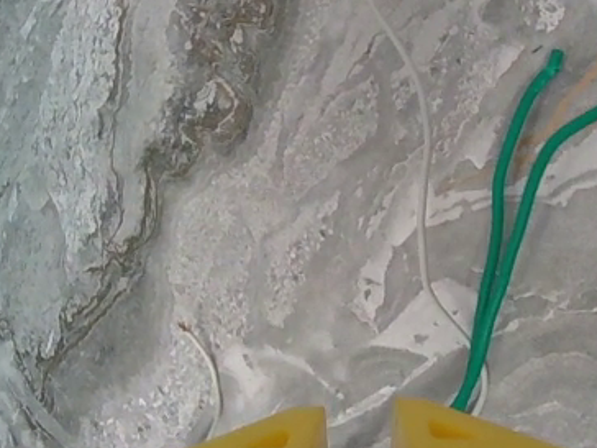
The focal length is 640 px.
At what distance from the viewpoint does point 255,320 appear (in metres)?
0.21

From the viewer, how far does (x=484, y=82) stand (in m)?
0.17

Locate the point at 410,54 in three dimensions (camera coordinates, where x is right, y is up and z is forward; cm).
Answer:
(3.2, 4.8, 17.8)

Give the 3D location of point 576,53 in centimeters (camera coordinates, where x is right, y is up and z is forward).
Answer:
(7.1, 4.3, 15.5)

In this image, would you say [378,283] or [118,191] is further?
[118,191]

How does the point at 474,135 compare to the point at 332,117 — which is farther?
the point at 332,117

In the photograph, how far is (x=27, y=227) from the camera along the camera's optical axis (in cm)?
26.5

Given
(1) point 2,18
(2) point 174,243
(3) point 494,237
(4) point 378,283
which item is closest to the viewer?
(3) point 494,237

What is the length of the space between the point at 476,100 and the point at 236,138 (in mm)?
80

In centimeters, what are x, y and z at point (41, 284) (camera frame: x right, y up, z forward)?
(-10.1, -2.4, 26.2)

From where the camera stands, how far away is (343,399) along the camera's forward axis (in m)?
0.20

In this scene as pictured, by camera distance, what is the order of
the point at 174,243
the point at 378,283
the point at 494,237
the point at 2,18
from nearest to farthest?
the point at 494,237, the point at 378,283, the point at 174,243, the point at 2,18

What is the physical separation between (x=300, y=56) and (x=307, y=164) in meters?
0.03

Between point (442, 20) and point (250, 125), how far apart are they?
0.07m

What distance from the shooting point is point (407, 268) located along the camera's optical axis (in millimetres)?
182

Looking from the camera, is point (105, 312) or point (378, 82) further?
point (105, 312)

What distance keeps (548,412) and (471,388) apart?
0.02 m

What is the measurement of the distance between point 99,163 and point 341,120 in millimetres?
102

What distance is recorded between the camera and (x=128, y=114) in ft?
0.77

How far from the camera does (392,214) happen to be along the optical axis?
184 millimetres

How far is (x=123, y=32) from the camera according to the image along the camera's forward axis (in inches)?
9.20

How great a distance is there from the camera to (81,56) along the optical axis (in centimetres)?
24.5
